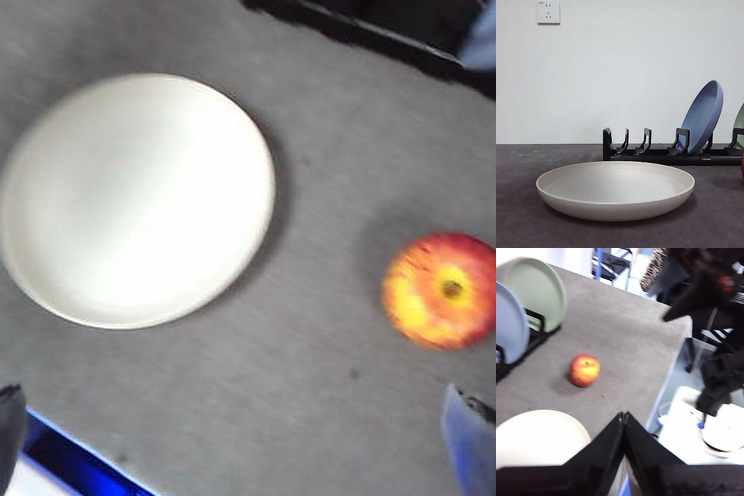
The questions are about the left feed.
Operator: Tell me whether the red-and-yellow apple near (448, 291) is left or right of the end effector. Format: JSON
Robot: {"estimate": "right"}
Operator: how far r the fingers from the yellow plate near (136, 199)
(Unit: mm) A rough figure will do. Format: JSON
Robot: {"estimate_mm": 351}
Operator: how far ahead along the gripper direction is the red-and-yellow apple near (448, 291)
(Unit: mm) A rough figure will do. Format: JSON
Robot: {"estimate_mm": 210}
